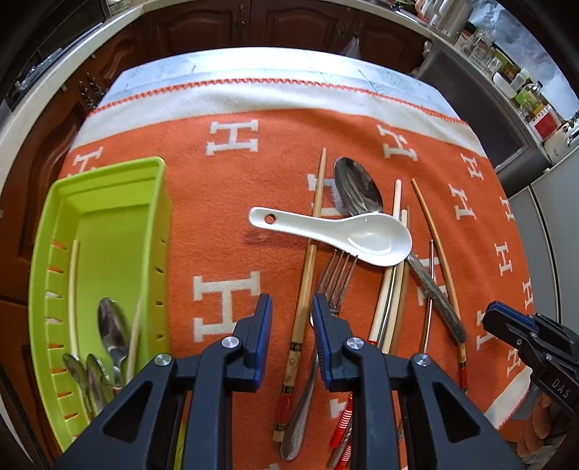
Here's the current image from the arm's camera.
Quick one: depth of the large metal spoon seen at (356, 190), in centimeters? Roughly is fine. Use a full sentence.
In camera coordinates, the large metal spoon seen at (356, 190) has a depth of 16 cm.
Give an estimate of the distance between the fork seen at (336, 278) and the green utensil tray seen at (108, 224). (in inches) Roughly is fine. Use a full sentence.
distance from the fork seen at (336, 278) to the green utensil tray seen at (108, 224) is roughly 7 in
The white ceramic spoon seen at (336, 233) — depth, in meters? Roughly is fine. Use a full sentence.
From the viewpoint of this photo, the white ceramic spoon seen at (336, 233) is 0.16 m away.
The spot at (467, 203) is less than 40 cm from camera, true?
Yes.
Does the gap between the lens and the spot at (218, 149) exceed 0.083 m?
Yes.
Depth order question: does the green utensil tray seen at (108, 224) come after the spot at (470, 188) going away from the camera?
No.
